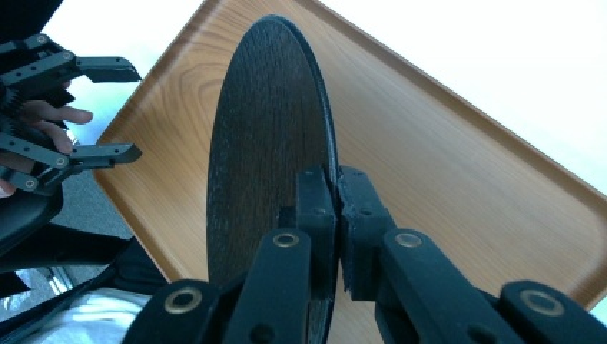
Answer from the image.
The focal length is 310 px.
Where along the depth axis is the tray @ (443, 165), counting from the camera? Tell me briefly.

About 222mm.

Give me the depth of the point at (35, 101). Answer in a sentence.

The depth is 252mm.

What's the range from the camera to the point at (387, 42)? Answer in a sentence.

I'd estimate 249mm.

